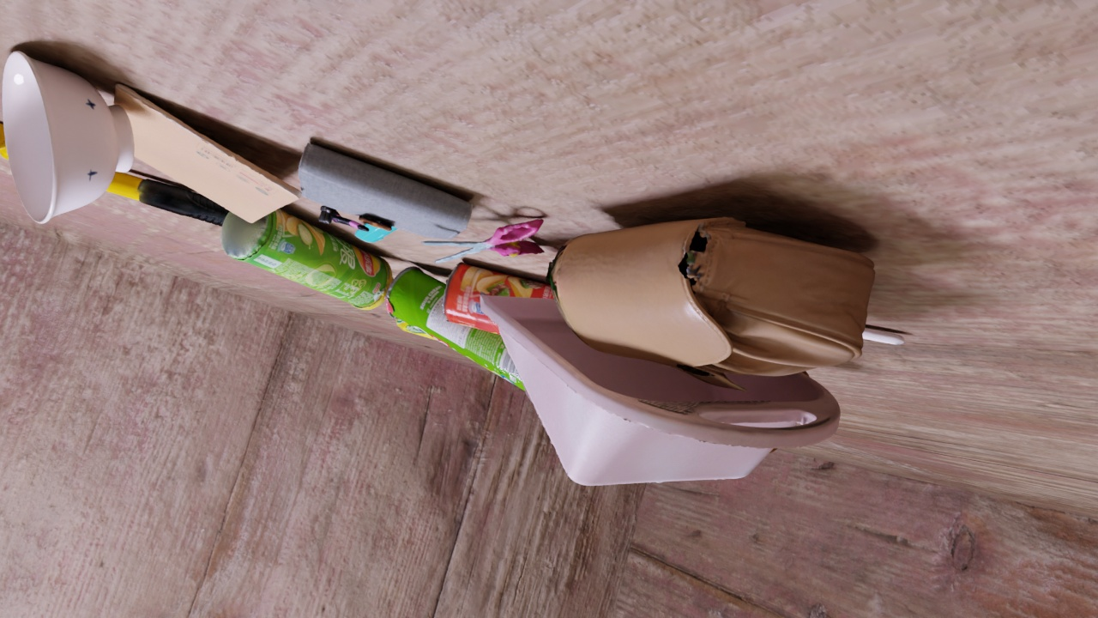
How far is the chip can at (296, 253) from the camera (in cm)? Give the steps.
Opposite edges: (223, 220), (389, 286)
Actual size across the view ≈ 20.6 cm
Size in the image = √((389 − 223)² + (286 − 220)²) = 179 px
Focal length ≈ 790 px
Depth = focal length × actual size / size in the image = 790 × 20.6 / 179 = 90.9 cm
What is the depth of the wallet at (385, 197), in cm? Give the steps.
Opposite edges: (298, 167), (466, 226)
Actual size across the view ≈ 14.2 cm
Size in the image = √((466 − 298)² + (226 − 167)²) = 178 px
Depth = focal length × actual size / size in the image = 790 × 14.2 / 178 = 63.0 cm
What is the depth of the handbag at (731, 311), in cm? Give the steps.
Opposite edges: (550, 264), (862, 349)
Actual size across the view ≈ 21.0 cm
Size in the image = √((862 − 550)² + (349 − 264)²) = 323 px
Depth = focal length × actual size / size in the image = 790 × 21.0 / 323 = 51.4 cm
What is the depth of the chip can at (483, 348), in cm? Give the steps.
Opposite edges: (386, 305), (523, 386)
Actual size across the view ≈ 19.2 cm
Size in the image = √((523 − 386)² + (386 − 305)²) = 159 px
Depth = focal length × actual size / size in the image = 790 × 19.2 / 159 = 95.4 cm
